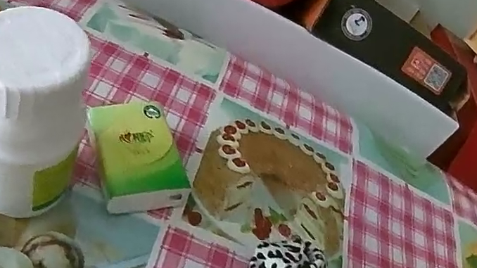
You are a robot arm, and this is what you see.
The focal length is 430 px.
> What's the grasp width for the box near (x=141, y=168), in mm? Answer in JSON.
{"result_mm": 47}
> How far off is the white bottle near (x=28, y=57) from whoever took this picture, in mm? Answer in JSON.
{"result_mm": 147}
